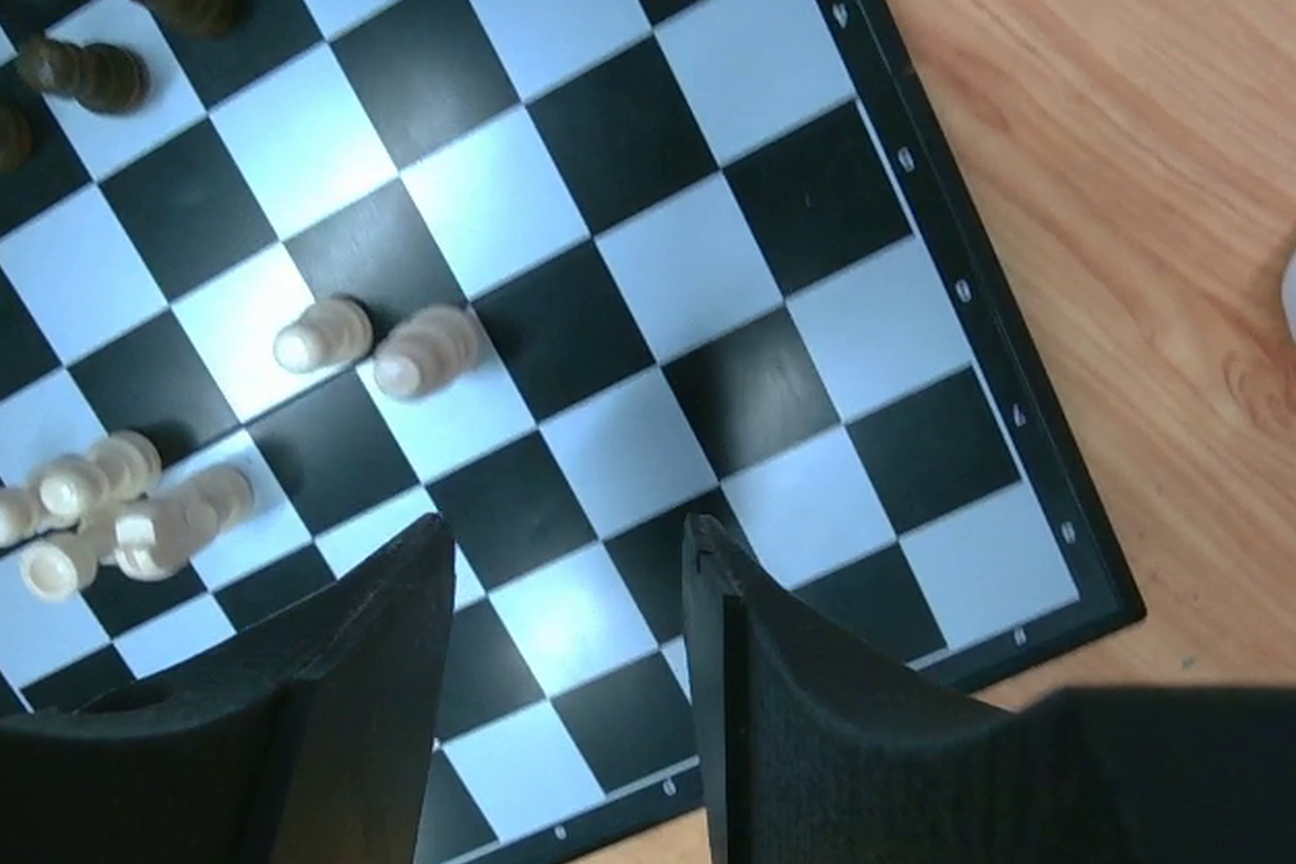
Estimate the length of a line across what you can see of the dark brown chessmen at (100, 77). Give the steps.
Actual span ~ 2.6 cm
Edge pixels: (18, 70), (148, 82)
Span in the image = sqrt((148 - 18)**2 + (82 - 70)**2) = 131 px
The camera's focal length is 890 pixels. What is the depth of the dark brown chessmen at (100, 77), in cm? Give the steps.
Depth = focal length * actual span / span in the image = 890 * 2.6 / 131 = 17.7 cm
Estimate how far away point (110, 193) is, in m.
0.201
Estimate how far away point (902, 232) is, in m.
0.195
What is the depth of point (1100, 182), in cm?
20.5
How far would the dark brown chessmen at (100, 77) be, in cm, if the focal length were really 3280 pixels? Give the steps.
Depth = focal length * actual span / span in the image = 3280 * 2.6 / 131 = 65.1 cm
